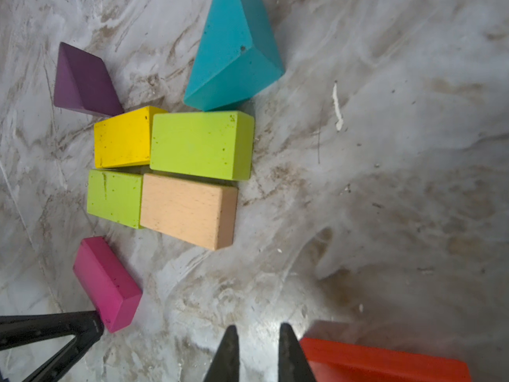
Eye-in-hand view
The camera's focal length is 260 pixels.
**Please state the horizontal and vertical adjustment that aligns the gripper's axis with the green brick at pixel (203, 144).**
1.1in to the left, then 1.9in up

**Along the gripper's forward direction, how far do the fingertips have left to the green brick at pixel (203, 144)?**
Approximately 2.4in

